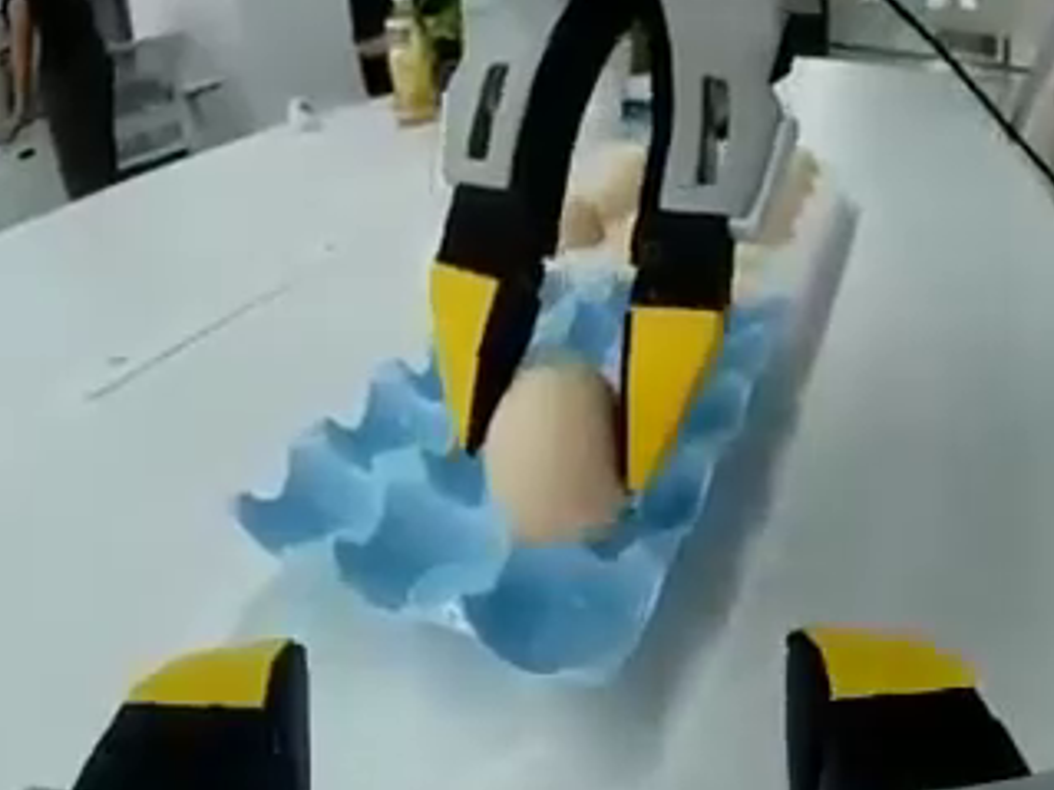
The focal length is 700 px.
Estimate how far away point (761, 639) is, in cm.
19.3
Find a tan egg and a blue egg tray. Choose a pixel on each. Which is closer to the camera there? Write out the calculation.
Tan egg: pixel (553, 467), depth ≈ 16.8 cm
Blue egg tray: pixel (375, 500), depth ≈ 22.2 cm
Compare the depths: 16.8 < 22.2
Closer to the camera: tan egg
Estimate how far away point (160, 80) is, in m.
2.52
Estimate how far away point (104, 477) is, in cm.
28.3
